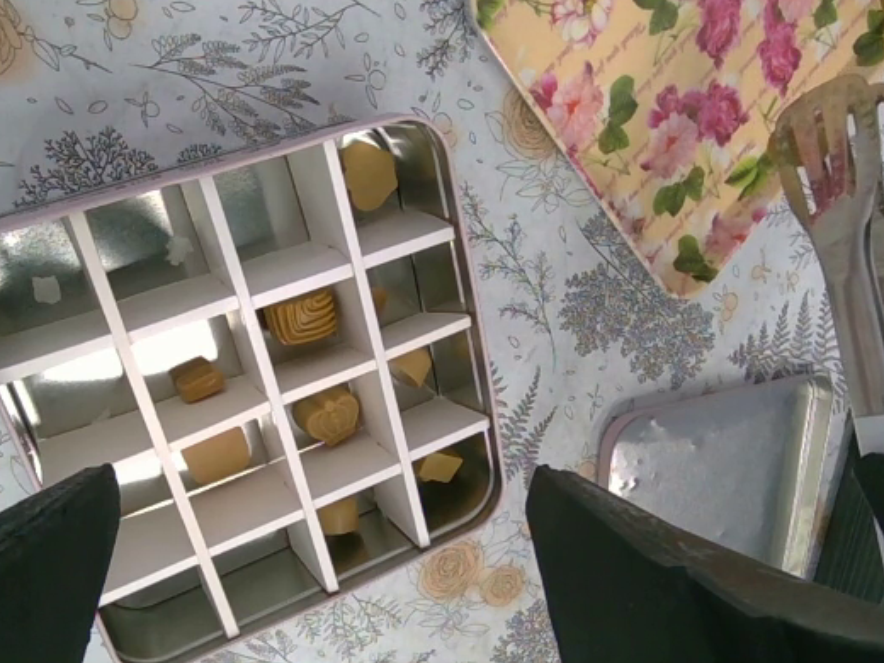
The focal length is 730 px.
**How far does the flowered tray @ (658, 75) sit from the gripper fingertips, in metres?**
~0.320 m

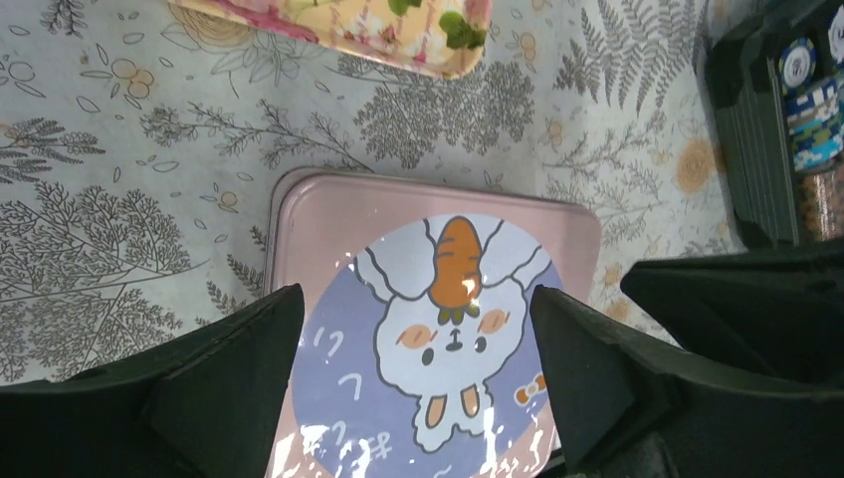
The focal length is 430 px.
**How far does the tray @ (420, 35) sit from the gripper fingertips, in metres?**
~0.162 m

